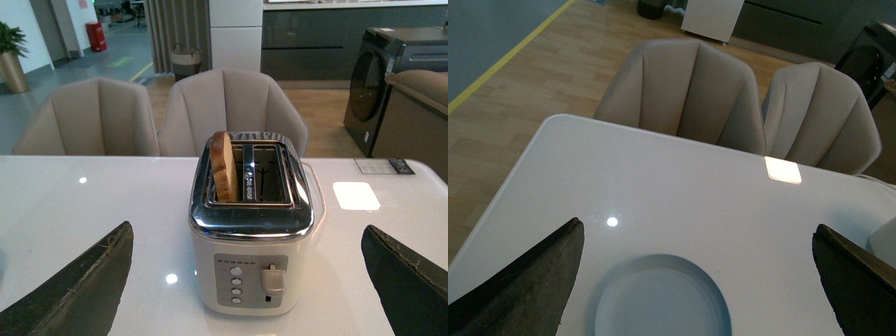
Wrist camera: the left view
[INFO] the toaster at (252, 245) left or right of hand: Right.
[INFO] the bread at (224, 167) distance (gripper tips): 26 centimetres.
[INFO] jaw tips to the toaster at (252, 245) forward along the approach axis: 15 centimetres.
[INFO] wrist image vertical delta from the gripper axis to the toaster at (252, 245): Down: 15 centimetres.
